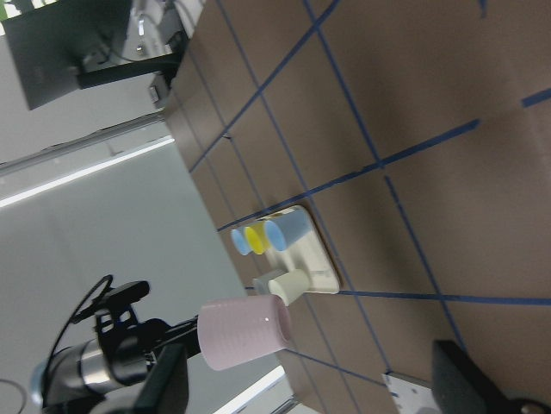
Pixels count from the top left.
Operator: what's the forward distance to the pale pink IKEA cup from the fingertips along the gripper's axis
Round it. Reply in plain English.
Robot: 24 cm from the fingertips.
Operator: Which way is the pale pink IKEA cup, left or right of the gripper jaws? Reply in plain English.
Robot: Pretty sure it's left.
